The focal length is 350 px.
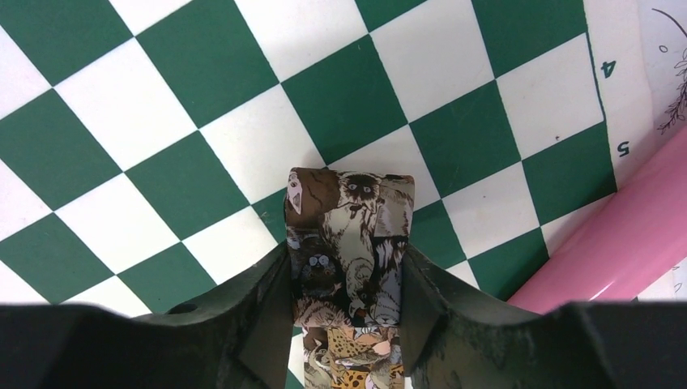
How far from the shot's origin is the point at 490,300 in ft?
0.260

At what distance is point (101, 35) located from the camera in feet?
0.394

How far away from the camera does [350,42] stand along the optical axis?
0.126 metres

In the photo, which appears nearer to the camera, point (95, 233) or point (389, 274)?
point (389, 274)

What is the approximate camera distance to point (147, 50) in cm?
12.3

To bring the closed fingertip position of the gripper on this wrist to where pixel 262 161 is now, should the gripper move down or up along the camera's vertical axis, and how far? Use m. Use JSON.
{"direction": "up", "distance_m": 0.033}

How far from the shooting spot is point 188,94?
0.130 metres

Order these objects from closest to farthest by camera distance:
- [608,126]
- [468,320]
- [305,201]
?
[468,320], [305,201], [608,126]

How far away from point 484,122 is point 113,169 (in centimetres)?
15.1

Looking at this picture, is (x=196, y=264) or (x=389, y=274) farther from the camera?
(x=196, y=264)

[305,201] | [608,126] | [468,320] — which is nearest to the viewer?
[468,320]

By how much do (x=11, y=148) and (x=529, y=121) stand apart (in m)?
0.204

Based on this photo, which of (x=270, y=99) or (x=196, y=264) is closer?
(x=270, y=99)

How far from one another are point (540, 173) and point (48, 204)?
0.687 ft

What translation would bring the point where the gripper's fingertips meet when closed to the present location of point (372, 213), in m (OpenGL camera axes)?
(0.010, 0.013, 0.025)

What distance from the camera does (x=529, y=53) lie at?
0.431 feet

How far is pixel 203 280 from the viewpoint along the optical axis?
0.164 m

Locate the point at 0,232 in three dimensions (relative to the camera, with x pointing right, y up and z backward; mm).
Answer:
(-147, -14, -148)

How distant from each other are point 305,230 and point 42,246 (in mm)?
122

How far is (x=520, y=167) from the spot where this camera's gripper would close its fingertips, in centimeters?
8.2

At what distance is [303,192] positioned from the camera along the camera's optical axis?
125mm

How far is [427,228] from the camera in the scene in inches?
6.29

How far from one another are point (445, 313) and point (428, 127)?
0.088 metres

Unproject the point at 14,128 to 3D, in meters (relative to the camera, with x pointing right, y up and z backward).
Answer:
(-0.125, 0.026, -0.131)

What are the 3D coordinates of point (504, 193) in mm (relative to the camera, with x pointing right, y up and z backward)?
(70, 2, -155)

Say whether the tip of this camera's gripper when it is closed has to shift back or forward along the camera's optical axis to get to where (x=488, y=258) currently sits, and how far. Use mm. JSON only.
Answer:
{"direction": "forward", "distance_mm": 19}

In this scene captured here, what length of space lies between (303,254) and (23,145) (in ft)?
0.382
